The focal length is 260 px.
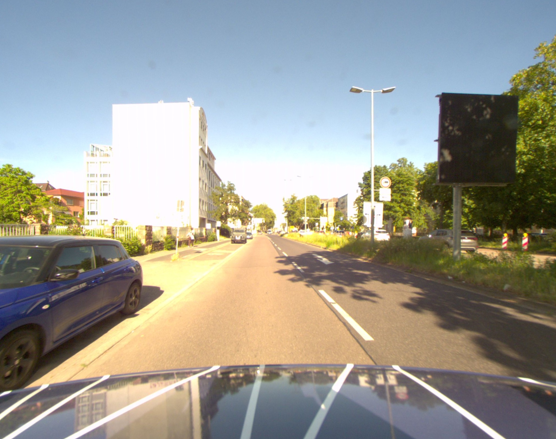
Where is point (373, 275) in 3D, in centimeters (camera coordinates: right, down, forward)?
(325, 195, 908)

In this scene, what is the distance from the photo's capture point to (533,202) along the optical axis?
29014mm

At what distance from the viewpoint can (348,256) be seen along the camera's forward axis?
15166mm

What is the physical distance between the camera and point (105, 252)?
4.26 metres

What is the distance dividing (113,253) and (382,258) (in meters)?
9.91

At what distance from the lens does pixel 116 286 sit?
421cm

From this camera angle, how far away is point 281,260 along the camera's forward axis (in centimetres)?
1368

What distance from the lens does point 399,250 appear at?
36.9 feet

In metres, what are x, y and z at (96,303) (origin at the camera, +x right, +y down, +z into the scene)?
(-2.69, 1.25, 3.61)

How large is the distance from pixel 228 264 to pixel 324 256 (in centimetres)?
571

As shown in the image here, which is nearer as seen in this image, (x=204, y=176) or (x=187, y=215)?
(x=187, y=215)

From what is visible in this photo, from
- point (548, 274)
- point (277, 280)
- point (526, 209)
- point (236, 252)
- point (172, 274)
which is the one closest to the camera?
point (548, 274)

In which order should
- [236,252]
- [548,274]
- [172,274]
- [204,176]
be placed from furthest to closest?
[204,176], [236,252], [172,274], [548,274]

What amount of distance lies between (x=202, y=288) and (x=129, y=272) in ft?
10.0

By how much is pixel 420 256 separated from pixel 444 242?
152cm

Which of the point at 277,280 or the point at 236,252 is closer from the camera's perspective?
the point at 277,280

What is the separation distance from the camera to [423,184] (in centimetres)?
3338

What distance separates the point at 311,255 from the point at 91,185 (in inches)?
2001

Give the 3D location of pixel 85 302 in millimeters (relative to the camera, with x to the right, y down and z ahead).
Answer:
(-2677, 1146, 3381)

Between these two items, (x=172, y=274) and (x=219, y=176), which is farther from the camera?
(x=219, y=176)

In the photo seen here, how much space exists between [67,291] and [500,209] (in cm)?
3240

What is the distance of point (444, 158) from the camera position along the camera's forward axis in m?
8.24

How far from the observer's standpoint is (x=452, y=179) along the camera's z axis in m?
8.22
